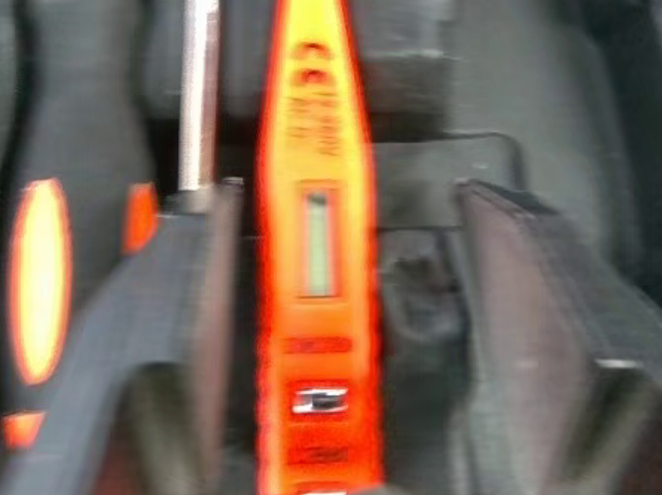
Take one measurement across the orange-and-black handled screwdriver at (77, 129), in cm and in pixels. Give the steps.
Actual span ≈ 2.1 cm
Edge pixels: (25, 126), (143, 134)
Span in pixels = √((143 − 25)² + (134 − 126)²) = 118 px
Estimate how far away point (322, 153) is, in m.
0.097
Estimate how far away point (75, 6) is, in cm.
10.4
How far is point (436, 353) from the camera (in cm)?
9.5
